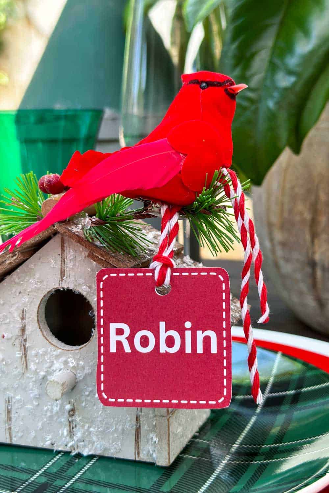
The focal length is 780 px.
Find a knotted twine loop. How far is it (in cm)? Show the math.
Location: (257, 261)
Edges: (231, 170), (261, 401)
Span in pixels = sqrt((261 - 231)**2 + (401 - 170)**2) = 233 px
True span ~ 8.7 cm
Distance = focal length * true span / span in pixels = 780 * 8.7 / 233 = 29.1 cm
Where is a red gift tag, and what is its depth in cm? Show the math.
Location: (164, 339)
Edges: (132, 269), (195, 408)
Span in pixels = sqrt((195 - 132)**2 + (408 - 269)**2) = 153 px
True span ~ 5.6 cm
Distance = focal length * true span / span in pixels = 780 * 5.6 / 153 = 28.5 cm
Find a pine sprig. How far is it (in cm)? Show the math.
Location: (213, 216)
Edges: (214, 172), (214, 256)
Span in pixels = 256 - 172 = 84 px
True span ~ 3.3 cm
Distance = focal length * true span / span in pixels = 780 * 3.3 / 84 = 30.6 cm
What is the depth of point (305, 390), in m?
0.376
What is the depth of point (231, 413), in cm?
36.0
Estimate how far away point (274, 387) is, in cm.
38.6
